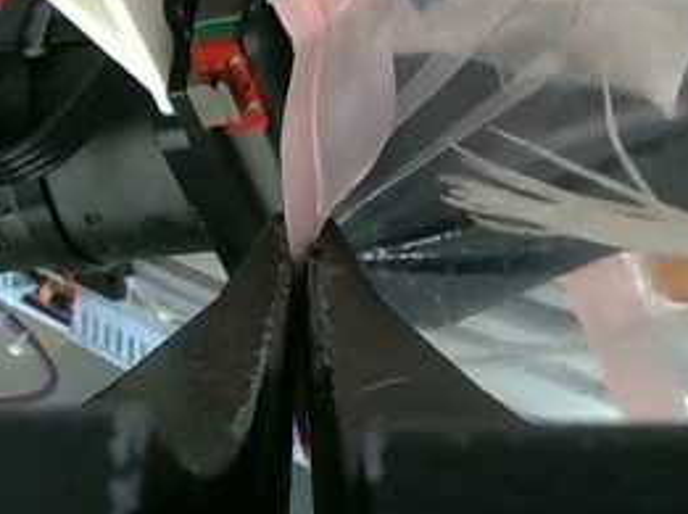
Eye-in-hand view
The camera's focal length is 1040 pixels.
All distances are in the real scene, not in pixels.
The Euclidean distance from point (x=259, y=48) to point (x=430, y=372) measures 101 mm.
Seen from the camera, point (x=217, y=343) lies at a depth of 104 mm.
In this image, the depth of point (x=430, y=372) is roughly 98 mm.
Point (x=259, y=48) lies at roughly 183 mm from the camera.
